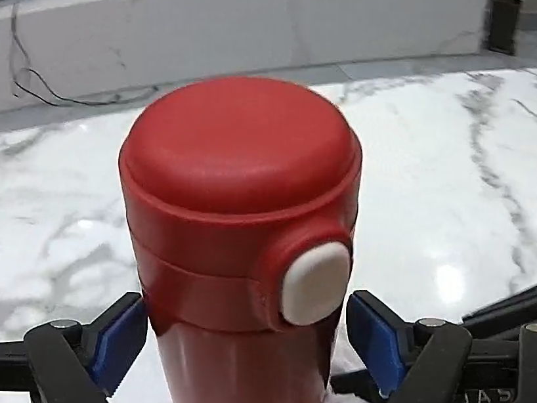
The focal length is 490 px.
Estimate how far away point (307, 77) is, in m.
1.57
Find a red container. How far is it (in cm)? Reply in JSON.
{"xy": [241, 174], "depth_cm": 10.2}
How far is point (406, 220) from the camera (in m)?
0.36
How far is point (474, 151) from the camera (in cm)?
44.0
